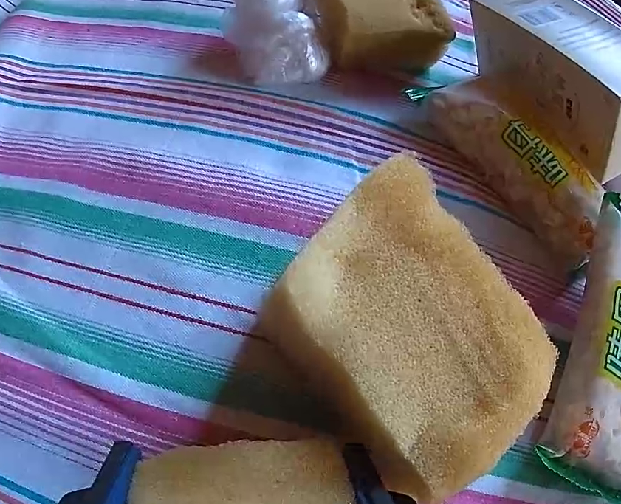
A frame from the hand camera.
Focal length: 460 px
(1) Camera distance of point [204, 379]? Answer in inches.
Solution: Looks like 5.2 in.
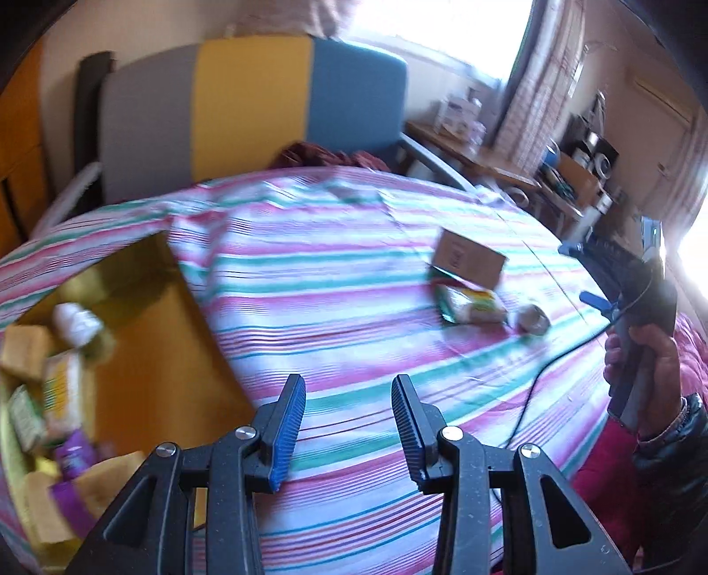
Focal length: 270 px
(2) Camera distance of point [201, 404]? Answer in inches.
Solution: Looks like 7.6 in.
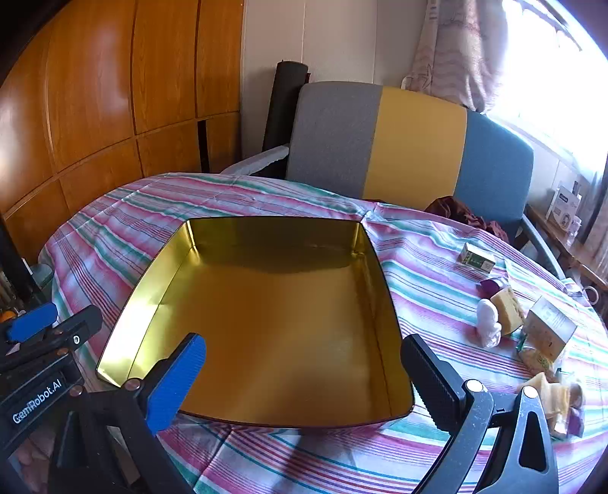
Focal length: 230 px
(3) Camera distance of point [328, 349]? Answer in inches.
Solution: Looks like 9.3 in.
